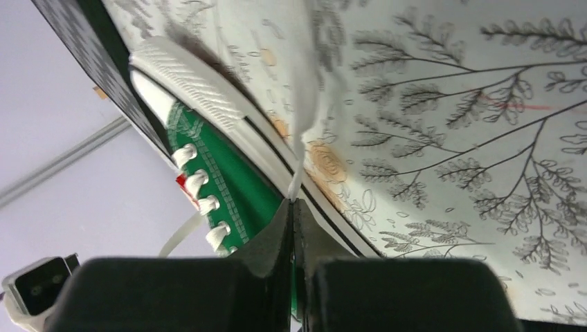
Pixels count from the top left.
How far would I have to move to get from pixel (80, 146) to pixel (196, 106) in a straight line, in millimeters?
890 millimeters.
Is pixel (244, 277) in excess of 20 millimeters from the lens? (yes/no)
Yes.
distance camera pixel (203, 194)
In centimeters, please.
18 centimeters.
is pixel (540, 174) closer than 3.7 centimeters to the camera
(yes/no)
No.
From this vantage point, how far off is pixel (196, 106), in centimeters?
17 centimeters.
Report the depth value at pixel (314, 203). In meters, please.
0.19 meters.
